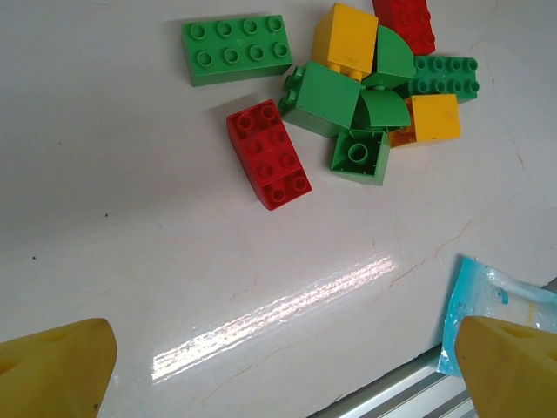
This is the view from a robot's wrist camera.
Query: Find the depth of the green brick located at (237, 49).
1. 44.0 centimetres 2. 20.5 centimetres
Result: 2
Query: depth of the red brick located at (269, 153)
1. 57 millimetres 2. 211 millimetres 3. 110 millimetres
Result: 2
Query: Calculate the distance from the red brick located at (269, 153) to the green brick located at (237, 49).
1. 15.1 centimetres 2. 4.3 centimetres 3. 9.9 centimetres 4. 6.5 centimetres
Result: 4
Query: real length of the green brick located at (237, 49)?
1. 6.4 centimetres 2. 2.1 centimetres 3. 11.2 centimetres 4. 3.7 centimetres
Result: 1
